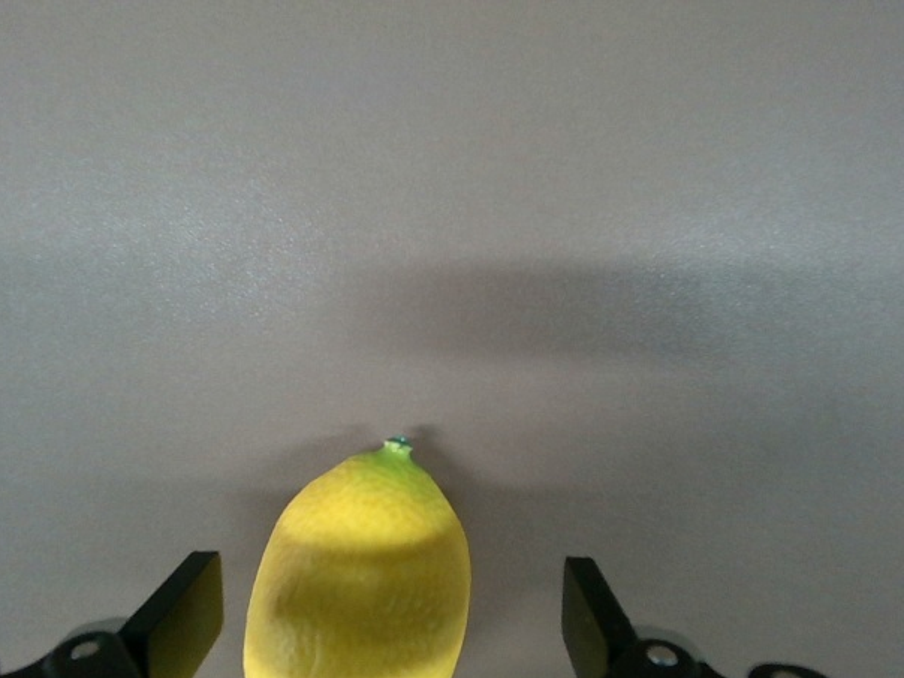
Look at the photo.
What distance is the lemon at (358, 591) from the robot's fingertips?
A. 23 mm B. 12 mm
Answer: A. 23 mm
